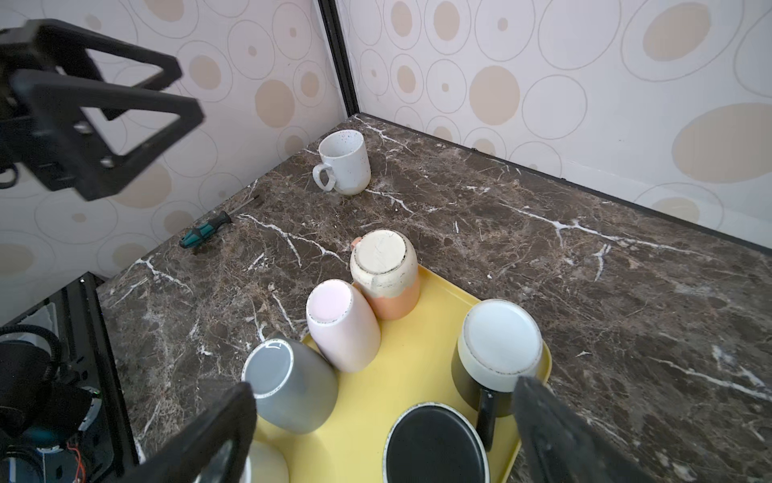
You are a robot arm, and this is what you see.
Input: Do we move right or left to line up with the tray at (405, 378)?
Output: right
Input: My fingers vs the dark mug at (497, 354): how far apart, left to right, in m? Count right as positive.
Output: 0.100
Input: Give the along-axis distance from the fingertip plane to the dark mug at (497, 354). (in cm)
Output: 10.6
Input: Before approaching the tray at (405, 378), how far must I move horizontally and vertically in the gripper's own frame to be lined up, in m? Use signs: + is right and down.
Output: 0.028, 0.206
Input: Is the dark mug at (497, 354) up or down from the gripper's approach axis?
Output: down
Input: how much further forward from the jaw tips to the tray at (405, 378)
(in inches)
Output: 6.4
